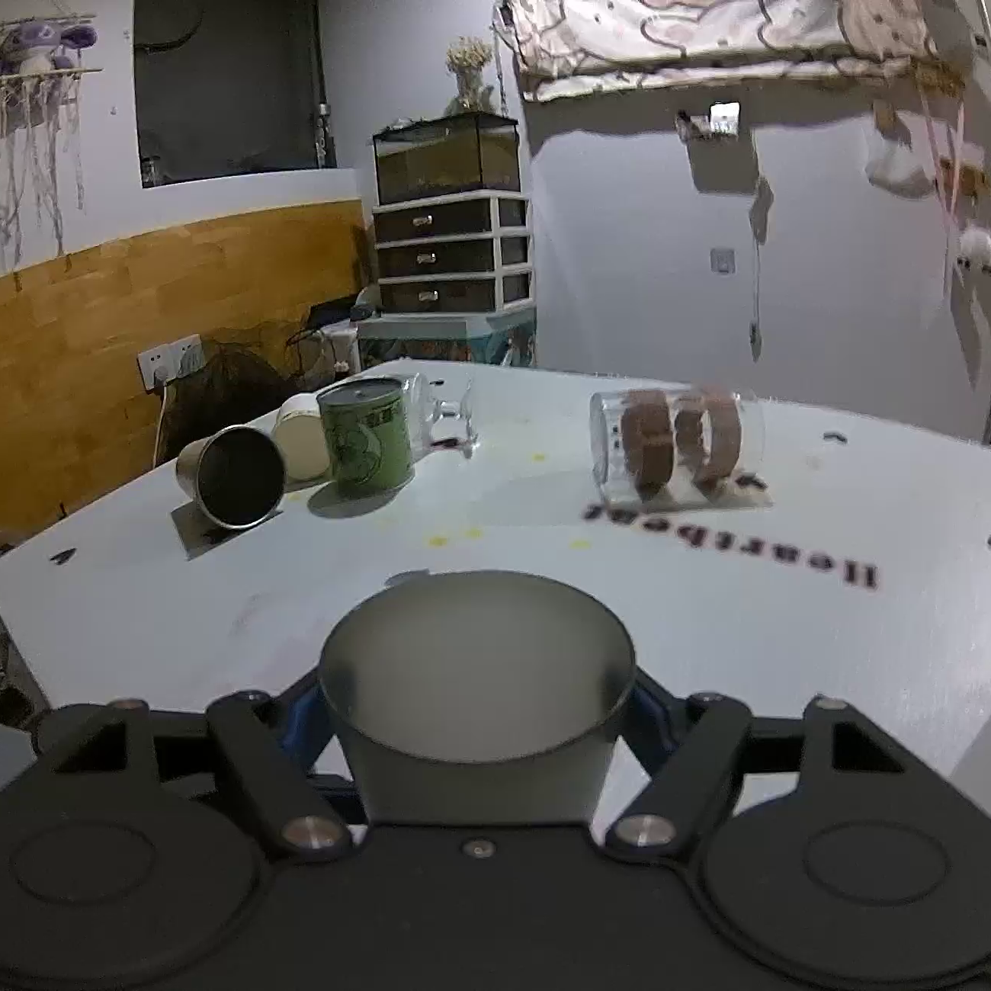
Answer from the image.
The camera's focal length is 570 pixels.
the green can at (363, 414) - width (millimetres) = 70
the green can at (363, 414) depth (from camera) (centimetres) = 44.1
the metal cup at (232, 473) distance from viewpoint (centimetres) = 44.1
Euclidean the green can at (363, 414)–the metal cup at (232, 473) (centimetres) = 12.3
